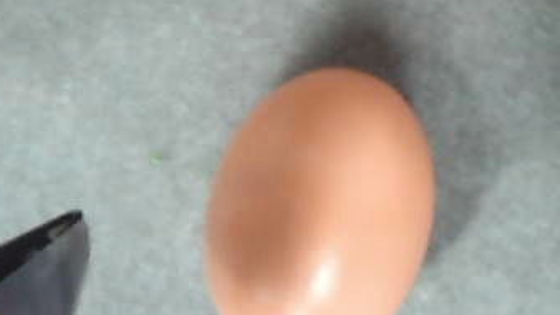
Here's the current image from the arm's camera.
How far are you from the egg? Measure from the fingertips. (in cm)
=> 1.2
